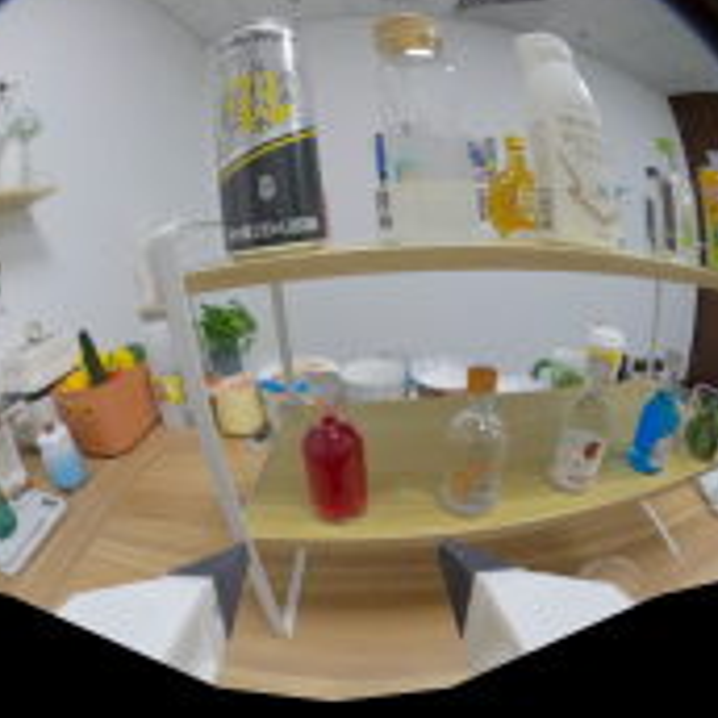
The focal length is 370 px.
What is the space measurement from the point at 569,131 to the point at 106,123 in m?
1.445

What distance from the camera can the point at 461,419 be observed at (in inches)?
8.42

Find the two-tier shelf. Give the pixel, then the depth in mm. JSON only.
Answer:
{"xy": [494, 265], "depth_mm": 152}

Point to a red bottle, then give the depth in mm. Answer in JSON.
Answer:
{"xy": [336, 465], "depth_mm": 206}

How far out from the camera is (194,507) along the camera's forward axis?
0.453m

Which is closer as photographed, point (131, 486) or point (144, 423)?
point (131, 486)

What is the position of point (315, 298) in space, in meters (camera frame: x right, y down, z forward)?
(-0.242, -0.340, 2.014)

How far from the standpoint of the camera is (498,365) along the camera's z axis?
6.969ft

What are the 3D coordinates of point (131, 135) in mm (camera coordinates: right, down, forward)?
(-880, -912, 1025)

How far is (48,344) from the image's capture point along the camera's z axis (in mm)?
543

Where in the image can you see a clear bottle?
(473,452)

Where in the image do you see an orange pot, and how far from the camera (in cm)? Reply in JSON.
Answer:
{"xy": [110, 411], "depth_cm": 53.9}

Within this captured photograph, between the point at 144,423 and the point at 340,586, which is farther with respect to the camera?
the point at 144,423

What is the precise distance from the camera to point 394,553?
0.373 metres

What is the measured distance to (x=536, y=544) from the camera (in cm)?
35.2

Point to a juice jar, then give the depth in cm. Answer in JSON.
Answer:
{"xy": [427, 135], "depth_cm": 15.2}

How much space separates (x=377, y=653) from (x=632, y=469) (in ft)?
0.903

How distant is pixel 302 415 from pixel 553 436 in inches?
9.87

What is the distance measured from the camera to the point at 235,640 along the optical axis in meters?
0.258

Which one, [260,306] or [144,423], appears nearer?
[144,423]

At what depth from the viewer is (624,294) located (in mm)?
1937

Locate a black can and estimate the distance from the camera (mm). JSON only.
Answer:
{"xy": [269, 139], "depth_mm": 147}

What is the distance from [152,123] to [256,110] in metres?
1.614
